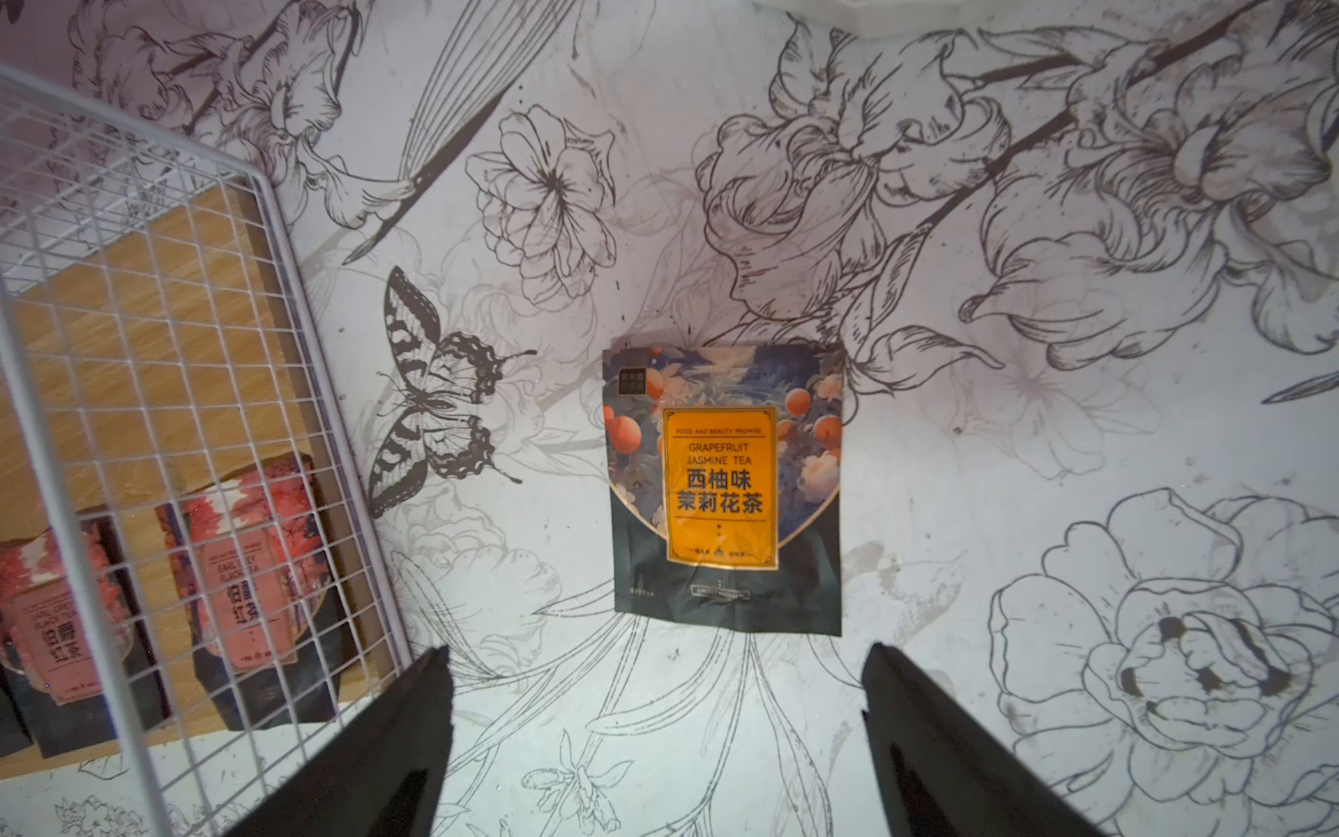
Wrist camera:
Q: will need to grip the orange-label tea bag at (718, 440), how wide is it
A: 37 millimetres.
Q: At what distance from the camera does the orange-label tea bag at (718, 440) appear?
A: 156 millimetres.
